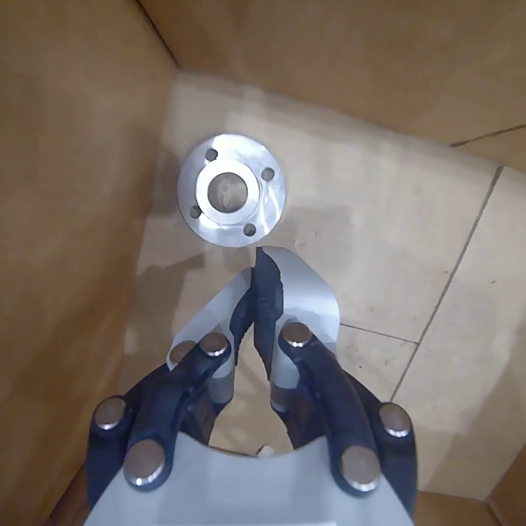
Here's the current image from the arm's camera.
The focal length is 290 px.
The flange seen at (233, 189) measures 57 mm across.
